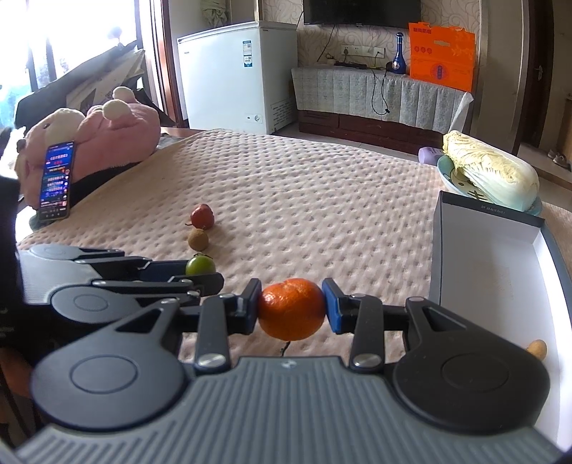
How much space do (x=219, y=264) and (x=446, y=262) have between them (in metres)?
0.249

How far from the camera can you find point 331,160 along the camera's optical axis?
1.546 ft

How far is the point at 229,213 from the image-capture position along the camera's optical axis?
352mm

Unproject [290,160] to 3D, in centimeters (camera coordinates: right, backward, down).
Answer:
(-0.2, -47.8, -10.8)

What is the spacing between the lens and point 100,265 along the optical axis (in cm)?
15.5

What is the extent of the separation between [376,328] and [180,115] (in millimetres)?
2555

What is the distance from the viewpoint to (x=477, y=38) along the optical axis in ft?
3.917

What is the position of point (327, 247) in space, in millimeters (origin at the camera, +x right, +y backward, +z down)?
(40, -292, 32)

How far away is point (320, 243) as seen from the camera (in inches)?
11.70

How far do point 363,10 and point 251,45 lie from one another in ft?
2.950

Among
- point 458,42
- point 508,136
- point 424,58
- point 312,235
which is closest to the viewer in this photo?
point 312,235

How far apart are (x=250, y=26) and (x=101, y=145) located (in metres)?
1.509

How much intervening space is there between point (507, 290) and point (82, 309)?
358mm

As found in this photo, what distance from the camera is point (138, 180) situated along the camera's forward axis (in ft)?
1.463

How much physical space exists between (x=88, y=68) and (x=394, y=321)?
1449mm

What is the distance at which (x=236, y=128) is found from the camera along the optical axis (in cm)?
196.4

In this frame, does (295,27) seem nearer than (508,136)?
No

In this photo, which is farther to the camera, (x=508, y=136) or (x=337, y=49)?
(x=337, y=49)

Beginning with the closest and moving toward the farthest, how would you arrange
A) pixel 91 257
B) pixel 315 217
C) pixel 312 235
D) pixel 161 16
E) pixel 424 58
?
pixel 91 257, pixel 312 235, pixel 315 217, pixel 424 58, pixel 161 16

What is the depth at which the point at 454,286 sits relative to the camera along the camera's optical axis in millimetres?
226

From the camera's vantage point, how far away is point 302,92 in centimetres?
178.8

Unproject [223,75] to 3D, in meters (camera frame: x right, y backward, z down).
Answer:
(-0.500, -1.723, -1.066)
